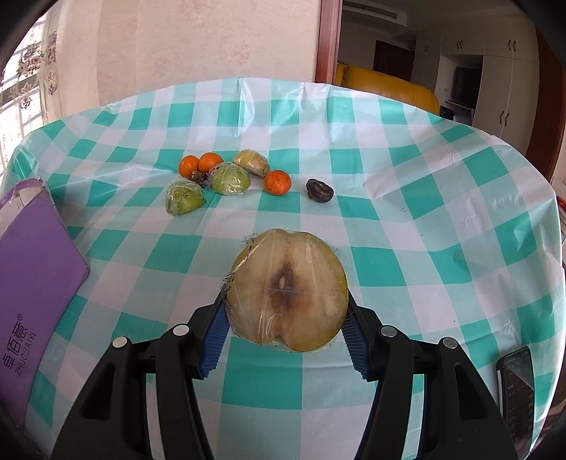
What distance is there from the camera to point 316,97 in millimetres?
369

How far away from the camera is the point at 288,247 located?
0.110 metres

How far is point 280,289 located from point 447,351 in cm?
7.9

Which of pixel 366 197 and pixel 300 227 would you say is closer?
pixel 300 227

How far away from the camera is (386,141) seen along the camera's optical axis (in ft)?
1.174

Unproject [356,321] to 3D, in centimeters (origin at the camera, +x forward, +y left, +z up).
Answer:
(8.5, -3.1, -3.8)

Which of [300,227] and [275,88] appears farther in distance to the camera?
[275,88]

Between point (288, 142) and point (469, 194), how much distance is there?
1.055 feet

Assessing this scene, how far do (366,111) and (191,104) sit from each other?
14.27 inches

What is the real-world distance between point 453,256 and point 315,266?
251 millimetres

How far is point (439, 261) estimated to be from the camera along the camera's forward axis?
230mm

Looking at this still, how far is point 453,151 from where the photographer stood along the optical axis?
0.236 metres

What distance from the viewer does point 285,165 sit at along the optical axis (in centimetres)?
38.0

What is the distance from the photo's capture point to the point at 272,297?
10.0cm

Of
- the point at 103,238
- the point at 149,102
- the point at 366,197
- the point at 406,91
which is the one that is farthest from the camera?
the point at 406,91

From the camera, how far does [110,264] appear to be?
197mm

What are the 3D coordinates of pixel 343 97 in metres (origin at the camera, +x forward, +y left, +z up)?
(0.358, -0.117, 0.272)

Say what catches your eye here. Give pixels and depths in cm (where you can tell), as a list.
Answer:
- plastic-wrapped halved pear [288,290]: 10.0 cm
- checked tablecloth [425,212]: 26.5 cm
- small dark fruit [320,190]: 29.4 cm
- phone [517,389]
